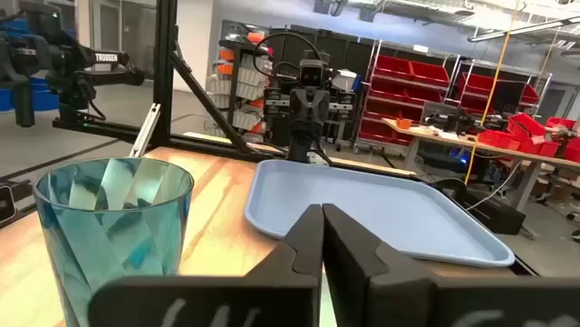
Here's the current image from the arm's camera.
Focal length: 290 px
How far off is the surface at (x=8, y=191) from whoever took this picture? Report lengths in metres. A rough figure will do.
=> 0.35
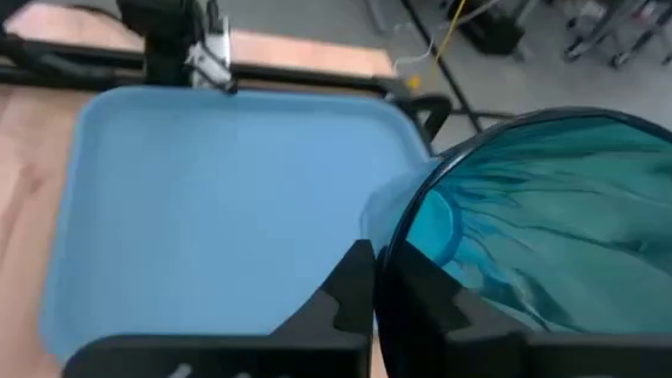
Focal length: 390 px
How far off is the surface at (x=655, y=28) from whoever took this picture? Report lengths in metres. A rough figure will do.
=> 3.02
